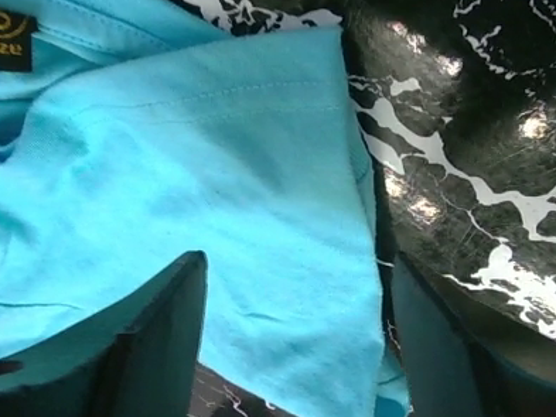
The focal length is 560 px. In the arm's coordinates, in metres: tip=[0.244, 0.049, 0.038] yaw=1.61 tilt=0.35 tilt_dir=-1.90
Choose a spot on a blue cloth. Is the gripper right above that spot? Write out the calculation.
Blue cloth: pixel (20, 201)
Going straight down, the gripper lands at: (318, 220)
Error right in the picture ≈ -0.103 m
Error up in the picture ≈ -0.013 m, after correcting for the viewing angle (in raw pixels, the point is above the landing spot)
Picture right, in the arm's axes = (cos(yaw), sin(yaw)) = (cos(1.61), sin(1.61)) = (-0.039, 0.999)
Picture up, in the arm's axes = (-sin(yaw), cos(yaw)) = (-0.999, -0.039)
Move = error right * picture right + error up * picture up = -0.103 * (-0.039, 0.999) + (-0.013) * (-0.999, -0.039) = (0.017, -0.102) m
New position = tip + move = (0.244, 0.049) + (0.017, -0.102) = (0.261, -0.053) m
Distance to move = sqrt(0.017^2 + (-0.102)^2) = 0.103 m
Lined up (within 0.02 m)? 0.103 >= 0.02, so no
